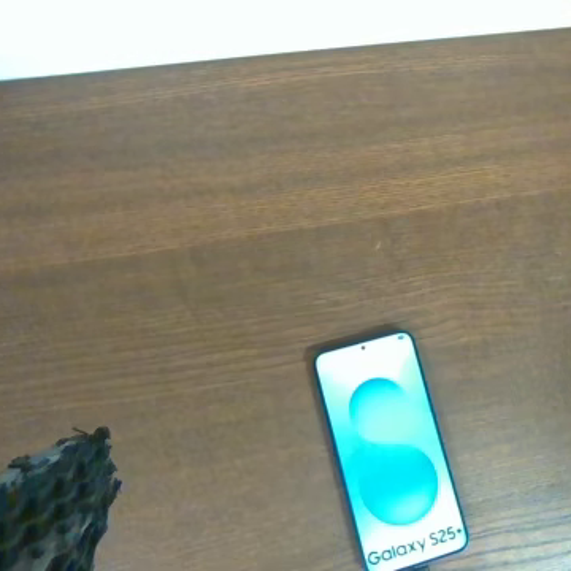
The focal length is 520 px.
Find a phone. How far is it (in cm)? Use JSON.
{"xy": [378, 405], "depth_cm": 36.7}
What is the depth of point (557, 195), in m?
0.42
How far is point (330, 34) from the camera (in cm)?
40.6
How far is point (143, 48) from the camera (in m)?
0.38
